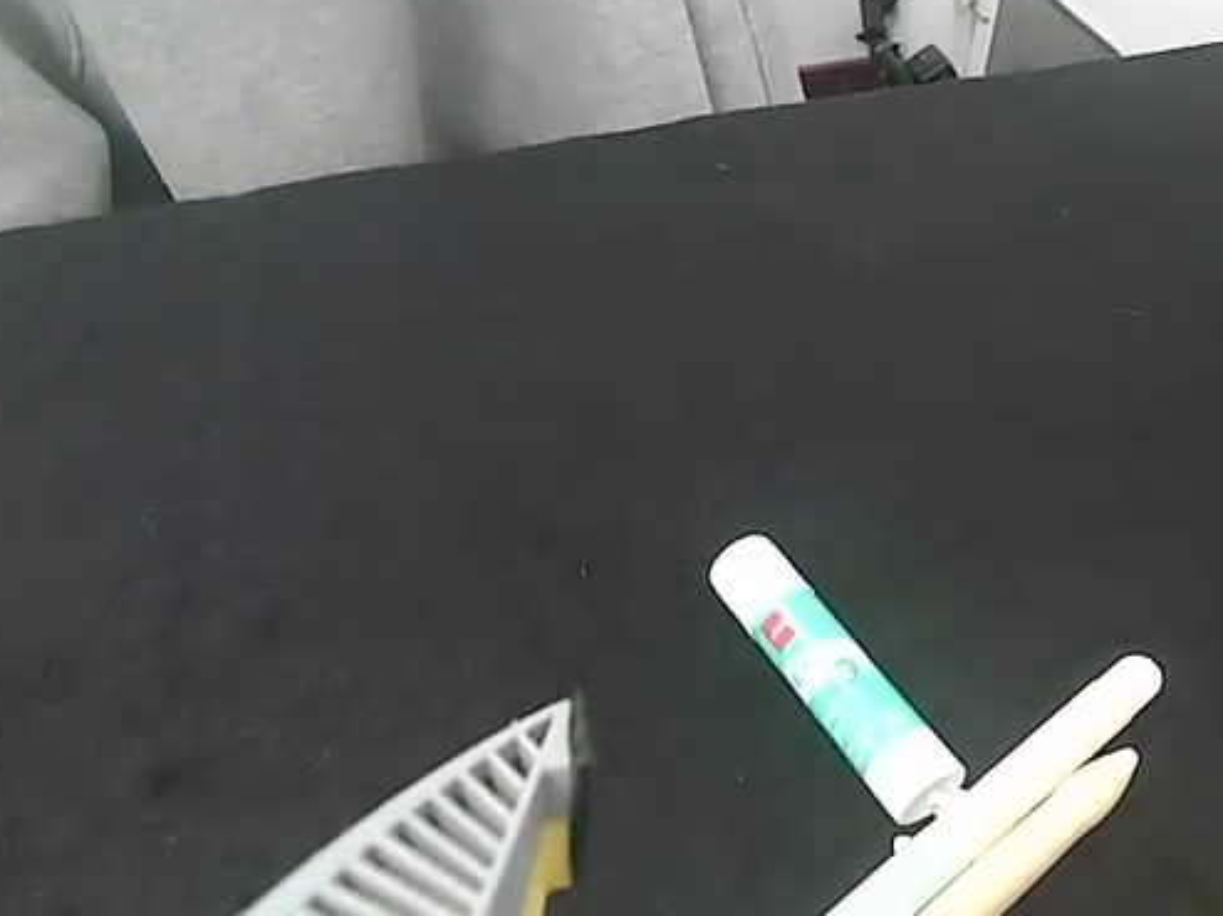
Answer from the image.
how long the glue stick in real life
Measure in inches. Just the number.
3.2
Tell me if the glue stick would slide into a 0.3 inches opening without touching the sides.
no
How far does the glue stick lie from the point of view of this shot? Measure in inches. Just the number.
10.5
